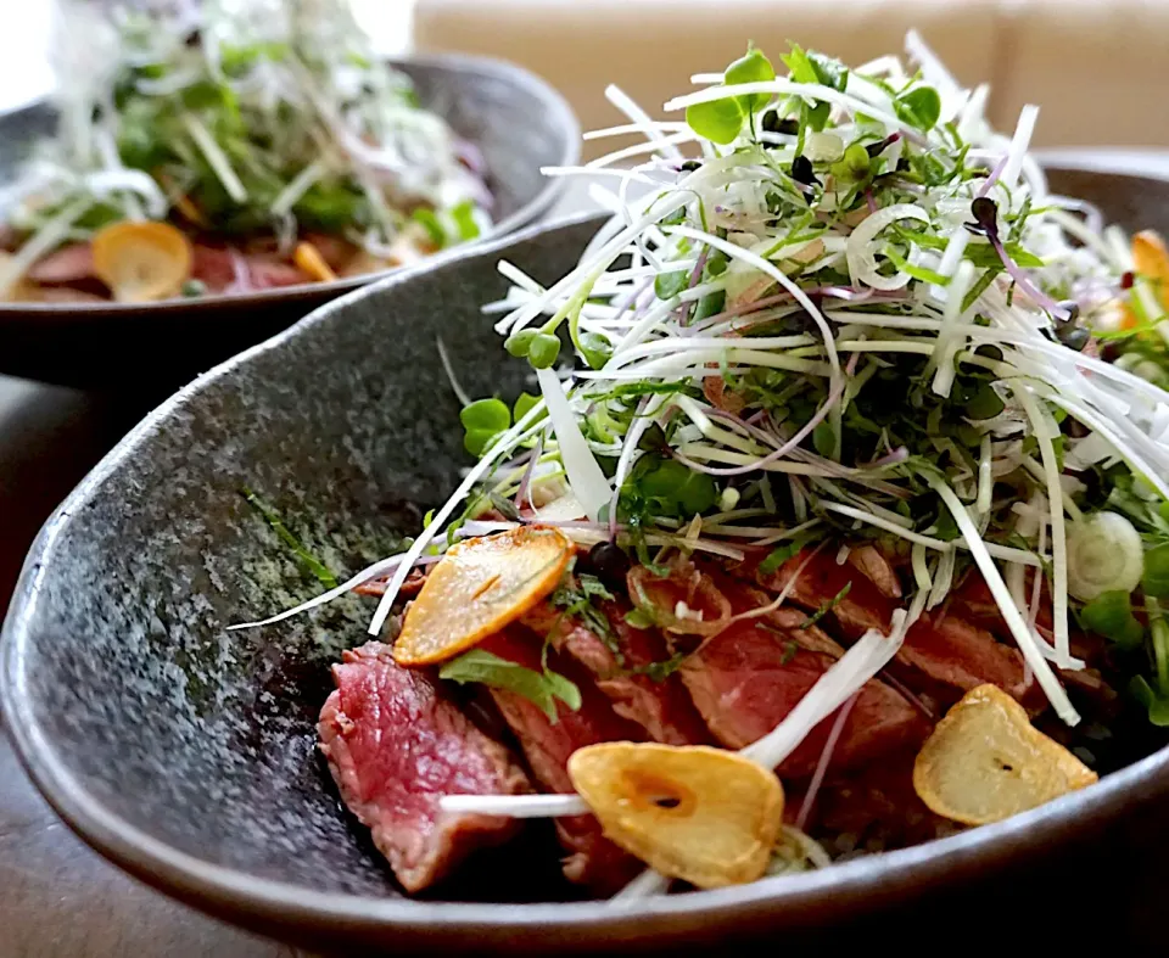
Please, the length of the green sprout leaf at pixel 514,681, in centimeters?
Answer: 1.7 cm.
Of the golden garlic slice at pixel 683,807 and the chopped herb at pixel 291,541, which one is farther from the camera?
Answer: The chopped herb.
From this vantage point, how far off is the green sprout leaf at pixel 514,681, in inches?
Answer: 8.1 in.
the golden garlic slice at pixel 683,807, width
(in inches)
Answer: 0.6 in.
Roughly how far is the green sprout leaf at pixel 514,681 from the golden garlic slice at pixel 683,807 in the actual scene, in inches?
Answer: 1.1 in.
